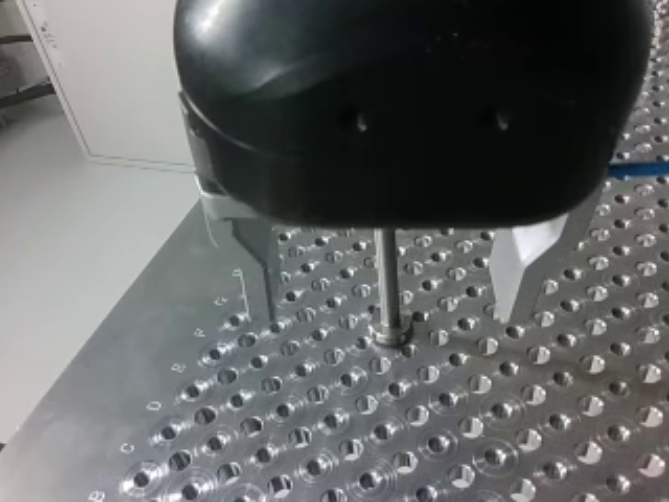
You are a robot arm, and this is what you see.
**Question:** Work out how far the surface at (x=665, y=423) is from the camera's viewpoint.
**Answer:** 22.6 centimetres.

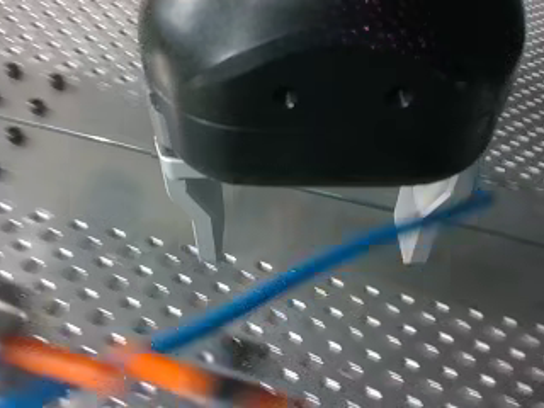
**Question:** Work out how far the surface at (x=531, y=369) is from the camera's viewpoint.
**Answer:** 26.6 centimetres.

